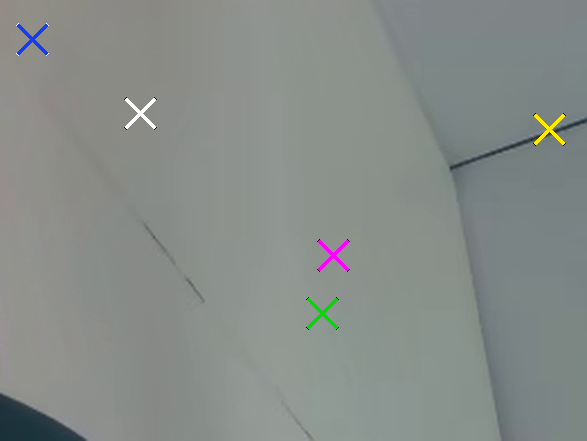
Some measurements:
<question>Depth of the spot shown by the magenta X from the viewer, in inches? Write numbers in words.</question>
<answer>Thirty inches.</answer>
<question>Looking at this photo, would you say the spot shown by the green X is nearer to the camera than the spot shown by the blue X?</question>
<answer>No.</answer>
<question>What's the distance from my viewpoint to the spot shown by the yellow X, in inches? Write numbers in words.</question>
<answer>Fifty inches.</answer>
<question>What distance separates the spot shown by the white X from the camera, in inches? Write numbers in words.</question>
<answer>Twenty-one inches.</answer>
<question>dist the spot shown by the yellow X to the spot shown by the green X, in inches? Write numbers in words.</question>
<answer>Twenty-five inches.</answer>
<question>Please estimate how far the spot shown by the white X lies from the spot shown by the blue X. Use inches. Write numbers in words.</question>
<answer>Three inches.</answer>
